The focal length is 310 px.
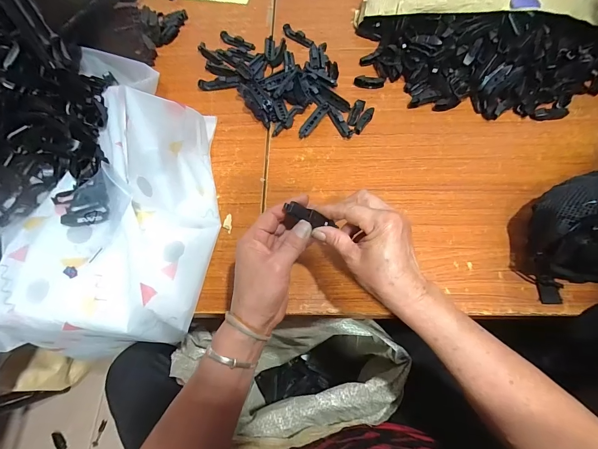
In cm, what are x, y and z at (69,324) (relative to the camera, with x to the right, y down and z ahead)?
(-29.4, 12.8, 40.0)

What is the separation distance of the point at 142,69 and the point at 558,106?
698 mm

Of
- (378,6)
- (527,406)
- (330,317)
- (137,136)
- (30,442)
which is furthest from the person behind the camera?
(30,442)

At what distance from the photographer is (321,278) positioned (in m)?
0.41

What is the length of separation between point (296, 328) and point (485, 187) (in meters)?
0.35

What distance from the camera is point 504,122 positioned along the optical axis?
1.704 ft

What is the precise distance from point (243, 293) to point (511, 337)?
1.391 ft

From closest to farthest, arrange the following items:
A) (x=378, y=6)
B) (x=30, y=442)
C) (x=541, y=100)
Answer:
(x=541, y=100) < (x=378, y=6) < (x=30, y=442)

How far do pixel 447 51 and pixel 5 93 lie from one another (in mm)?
721

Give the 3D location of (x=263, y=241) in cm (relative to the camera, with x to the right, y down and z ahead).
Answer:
(-3.7, 1.9, 33.4)

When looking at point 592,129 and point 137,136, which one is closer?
point 137,136

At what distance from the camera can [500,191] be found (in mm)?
462

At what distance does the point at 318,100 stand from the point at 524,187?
0.34 meters

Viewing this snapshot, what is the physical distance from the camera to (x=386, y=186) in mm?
473

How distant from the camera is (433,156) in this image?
49.4 centimetres

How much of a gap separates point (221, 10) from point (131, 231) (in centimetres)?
52.1

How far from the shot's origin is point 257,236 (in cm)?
33.1

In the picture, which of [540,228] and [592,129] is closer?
[540,228]

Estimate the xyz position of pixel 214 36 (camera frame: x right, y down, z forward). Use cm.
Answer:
(-16.9, -37.4, 62.1)

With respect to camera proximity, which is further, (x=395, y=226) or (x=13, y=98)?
(x=13, y=98)

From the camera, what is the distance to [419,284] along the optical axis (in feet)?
0.98

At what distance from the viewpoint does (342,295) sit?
401mm

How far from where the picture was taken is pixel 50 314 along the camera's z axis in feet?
1.31
